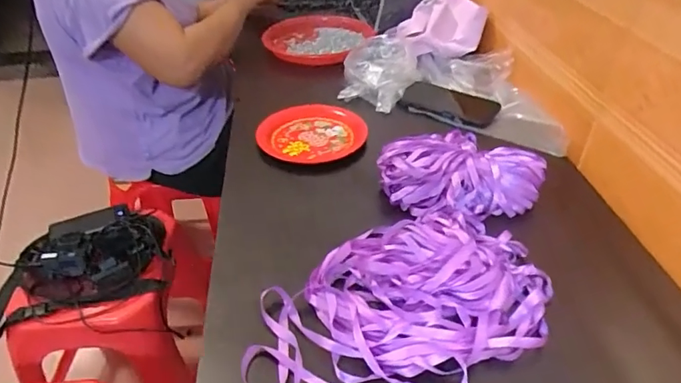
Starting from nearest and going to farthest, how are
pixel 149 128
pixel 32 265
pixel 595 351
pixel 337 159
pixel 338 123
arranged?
pixel 595 351 → pixel 337 159 → pixel 338 123 → pixel 32 265 → pixel 149 128

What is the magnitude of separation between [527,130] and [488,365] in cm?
36.5

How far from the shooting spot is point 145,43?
3.191ft

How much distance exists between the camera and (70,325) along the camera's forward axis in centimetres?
86.8

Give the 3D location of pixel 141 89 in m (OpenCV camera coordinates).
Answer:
(-0.428, -0.220, 1.048)

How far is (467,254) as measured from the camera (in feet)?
1.564

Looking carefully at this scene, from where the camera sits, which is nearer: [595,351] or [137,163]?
[595,351]

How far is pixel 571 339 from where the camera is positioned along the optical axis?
0.596 metres

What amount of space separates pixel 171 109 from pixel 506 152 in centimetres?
75.0

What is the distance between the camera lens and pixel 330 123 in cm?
81.0

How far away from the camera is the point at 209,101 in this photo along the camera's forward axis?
1074 mm

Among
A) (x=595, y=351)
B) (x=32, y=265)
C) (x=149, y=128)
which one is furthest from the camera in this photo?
(x=149, y=128)

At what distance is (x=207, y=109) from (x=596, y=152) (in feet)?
2.544

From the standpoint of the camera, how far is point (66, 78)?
108.8 centimetres

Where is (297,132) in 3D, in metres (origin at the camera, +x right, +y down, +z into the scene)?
(-0.070, -0.096, 0.796)

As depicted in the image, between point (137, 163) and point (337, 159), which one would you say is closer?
point (337, 159)

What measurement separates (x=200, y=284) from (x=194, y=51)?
27.61 inches

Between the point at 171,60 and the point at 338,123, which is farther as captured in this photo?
the point at 171,60

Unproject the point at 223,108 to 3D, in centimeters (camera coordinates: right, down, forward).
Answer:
(-25.7, -18.4, 107.7)

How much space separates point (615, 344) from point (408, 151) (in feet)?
1.097

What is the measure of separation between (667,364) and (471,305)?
0.255 m

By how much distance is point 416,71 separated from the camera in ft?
2.860

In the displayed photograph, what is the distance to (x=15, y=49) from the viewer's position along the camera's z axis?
2376mm
